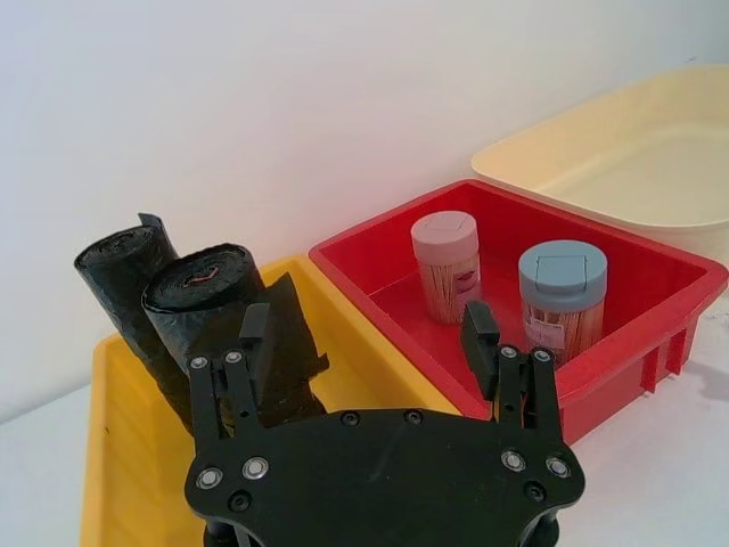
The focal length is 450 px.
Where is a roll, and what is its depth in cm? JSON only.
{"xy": [117, 267], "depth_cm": 23.5}
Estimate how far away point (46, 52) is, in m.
0.321
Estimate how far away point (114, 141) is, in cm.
36.0
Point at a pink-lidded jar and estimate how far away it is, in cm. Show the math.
Location: (444, 236)
Edge pixels: (441, 212), (457, 323)
Span in the image = √((457 − 441)² + (323 − 212)²) = 112 px
True span ≈ 9.5 cm
Depth = focal length × true span ÷ span in the image = 450 × 9.5 ÷ 112 = 38.2 cm
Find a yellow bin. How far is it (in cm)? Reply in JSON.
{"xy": [140, 447], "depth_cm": 31.7}
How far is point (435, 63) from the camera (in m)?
0.458
